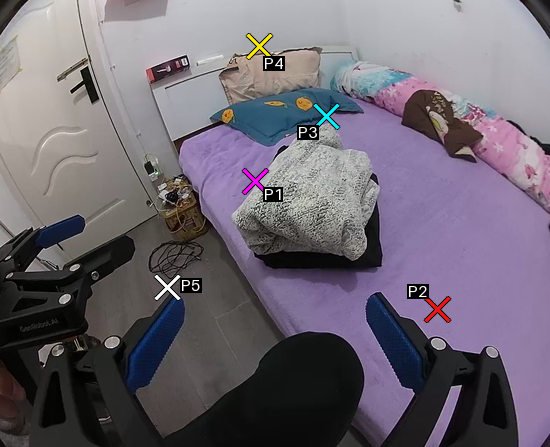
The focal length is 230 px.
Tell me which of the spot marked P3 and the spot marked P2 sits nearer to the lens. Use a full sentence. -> Comparing the spot marked P3 with the spot marked P2, the nearer to the camera is the spot marked P2.
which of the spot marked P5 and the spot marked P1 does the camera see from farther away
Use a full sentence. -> Of the spot marked P5 and the spot marked P1, the one farther from the camera is the spot marked P5.
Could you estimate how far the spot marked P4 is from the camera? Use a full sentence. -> The estimated depth of the spot marked P4 from the camera is 107.8 centimetres.
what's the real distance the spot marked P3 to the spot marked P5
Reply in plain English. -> Straight-line distance, the spot marked P3 to the spot marked P5: 120.0 centimetres.
